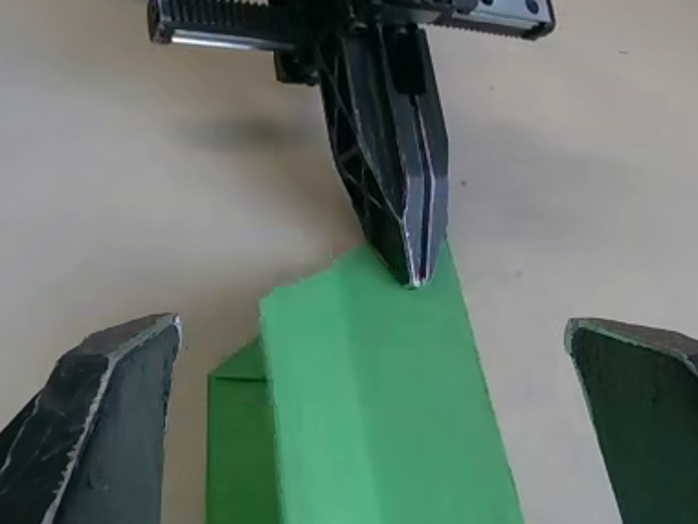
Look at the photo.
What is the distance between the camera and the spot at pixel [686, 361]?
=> 3.0 inches.
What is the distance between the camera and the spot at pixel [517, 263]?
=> 7.9 inches.
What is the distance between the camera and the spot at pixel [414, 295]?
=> 7.3 inches.
